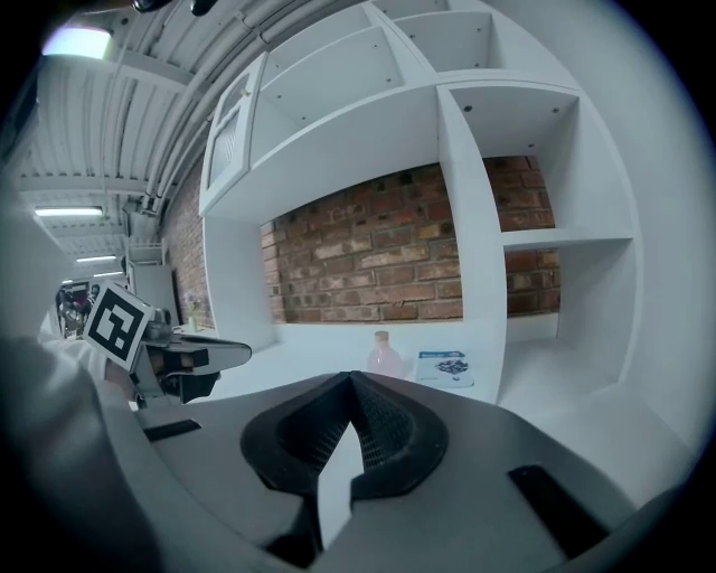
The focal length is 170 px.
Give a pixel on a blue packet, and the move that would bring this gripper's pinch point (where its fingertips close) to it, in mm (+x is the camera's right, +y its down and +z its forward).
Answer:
[444, 366], offset (203, 126, 229)

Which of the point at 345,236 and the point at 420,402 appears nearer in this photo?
the point at 420,402

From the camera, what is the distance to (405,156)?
34.0 centimetres

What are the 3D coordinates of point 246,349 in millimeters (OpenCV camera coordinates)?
(-141, 80, 186)

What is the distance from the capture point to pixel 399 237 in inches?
19.57

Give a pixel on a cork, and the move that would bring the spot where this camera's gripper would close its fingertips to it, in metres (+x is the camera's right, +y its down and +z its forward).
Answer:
(382, 336), offset (0.058, 0.050, 0.236)

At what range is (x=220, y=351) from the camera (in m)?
0.16

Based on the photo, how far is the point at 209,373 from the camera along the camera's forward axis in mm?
144

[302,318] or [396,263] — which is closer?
[396,263]

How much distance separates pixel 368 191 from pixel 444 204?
0.800 feet

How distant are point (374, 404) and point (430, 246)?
0.47m

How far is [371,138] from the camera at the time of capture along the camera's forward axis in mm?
277

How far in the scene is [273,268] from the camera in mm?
723

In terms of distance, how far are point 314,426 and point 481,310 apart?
10.67 inches

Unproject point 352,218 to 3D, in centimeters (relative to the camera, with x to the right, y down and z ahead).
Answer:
(-1.5, -23.1, 54.8)

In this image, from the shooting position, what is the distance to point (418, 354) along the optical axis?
416 millimetres

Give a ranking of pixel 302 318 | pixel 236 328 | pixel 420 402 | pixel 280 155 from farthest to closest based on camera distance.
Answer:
pixel 302 318
pixel 236 328
pixel 280 155
pixel 420 402

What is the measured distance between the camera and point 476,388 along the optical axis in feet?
0.79

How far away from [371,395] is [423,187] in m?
0.55
